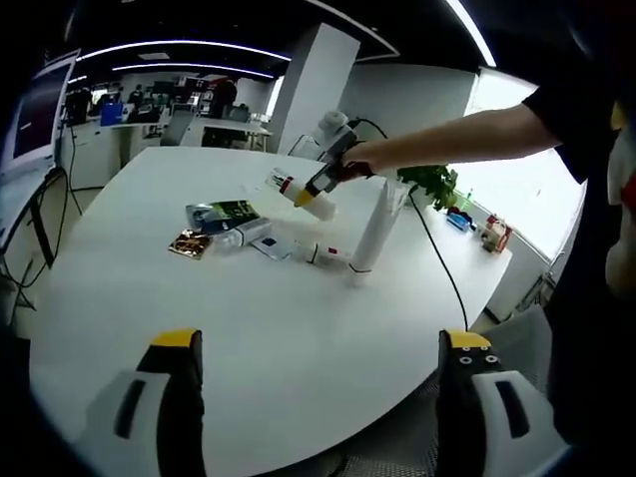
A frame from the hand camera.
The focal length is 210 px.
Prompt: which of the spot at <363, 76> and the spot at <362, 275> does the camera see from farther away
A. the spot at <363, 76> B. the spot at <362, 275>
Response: A

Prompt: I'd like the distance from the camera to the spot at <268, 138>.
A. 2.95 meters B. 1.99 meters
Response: A

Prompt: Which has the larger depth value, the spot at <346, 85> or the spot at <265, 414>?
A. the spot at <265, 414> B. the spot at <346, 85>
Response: B

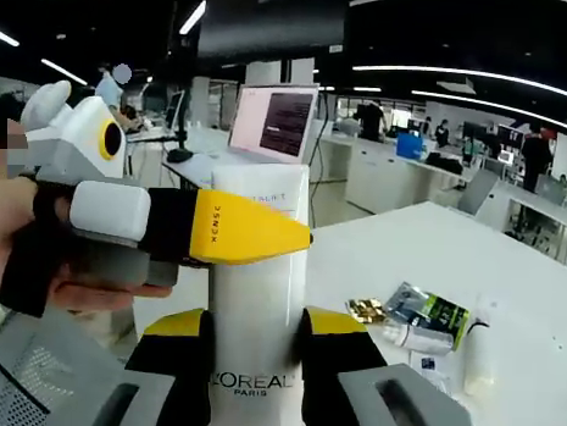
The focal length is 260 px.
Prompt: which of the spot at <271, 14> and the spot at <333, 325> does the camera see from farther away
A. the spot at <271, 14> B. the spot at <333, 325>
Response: A

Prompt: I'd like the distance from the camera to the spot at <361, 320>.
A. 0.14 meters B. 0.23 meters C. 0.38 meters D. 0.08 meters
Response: C

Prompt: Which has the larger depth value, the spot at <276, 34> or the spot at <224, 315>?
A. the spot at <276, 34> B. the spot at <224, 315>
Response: A

